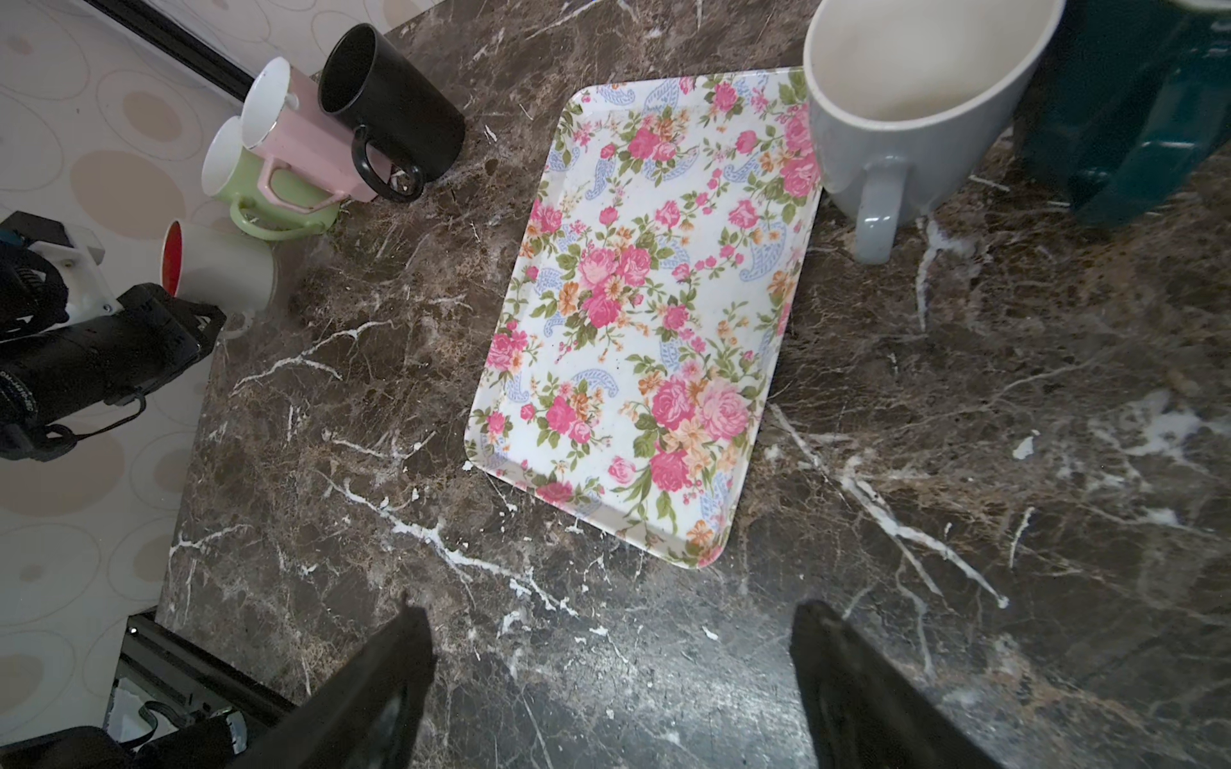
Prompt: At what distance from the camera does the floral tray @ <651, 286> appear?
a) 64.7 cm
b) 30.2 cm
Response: b

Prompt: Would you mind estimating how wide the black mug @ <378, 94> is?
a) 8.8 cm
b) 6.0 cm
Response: a

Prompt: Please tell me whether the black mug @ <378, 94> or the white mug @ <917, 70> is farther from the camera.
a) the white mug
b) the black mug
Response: b

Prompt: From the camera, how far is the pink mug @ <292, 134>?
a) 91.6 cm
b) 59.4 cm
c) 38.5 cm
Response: c

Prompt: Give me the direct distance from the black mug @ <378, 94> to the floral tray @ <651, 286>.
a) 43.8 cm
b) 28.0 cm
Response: b

